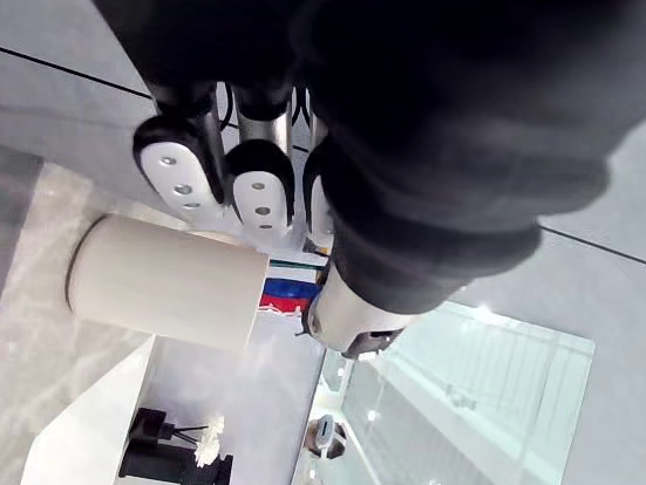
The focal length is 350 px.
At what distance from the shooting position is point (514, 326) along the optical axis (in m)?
0.940

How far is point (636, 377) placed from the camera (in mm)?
936

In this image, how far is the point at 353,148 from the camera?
0.265 feet

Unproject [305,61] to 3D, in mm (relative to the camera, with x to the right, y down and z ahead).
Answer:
(-3, -35, 69)

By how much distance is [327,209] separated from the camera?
0.111 meters

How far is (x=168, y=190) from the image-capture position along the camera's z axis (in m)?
0.107

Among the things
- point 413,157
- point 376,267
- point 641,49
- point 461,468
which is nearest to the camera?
point 641,49

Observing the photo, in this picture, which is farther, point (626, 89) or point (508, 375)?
point (508, 375)

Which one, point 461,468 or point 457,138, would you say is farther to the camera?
point 461,468

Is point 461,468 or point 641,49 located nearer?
point 641,49

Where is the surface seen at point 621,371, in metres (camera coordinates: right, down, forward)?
(0.778, 0.337, 0.934)

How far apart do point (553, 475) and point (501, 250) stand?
1.178 metres

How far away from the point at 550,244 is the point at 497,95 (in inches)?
41.48

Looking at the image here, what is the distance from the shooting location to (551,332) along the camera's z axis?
946mm

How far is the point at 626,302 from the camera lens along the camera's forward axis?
949 millimetres

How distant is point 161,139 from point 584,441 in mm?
1212

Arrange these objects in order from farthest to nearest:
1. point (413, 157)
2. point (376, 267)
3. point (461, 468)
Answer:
point (461, 468), point (376, 267), point (413, 157)

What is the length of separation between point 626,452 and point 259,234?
1249mm

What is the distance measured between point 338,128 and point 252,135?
46 millimetres

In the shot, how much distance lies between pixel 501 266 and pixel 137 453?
0.854m

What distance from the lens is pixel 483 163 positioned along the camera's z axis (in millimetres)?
69

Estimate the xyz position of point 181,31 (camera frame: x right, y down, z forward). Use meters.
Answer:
(-0.027, -0.041, 0.068)

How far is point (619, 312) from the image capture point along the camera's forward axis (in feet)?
3.108
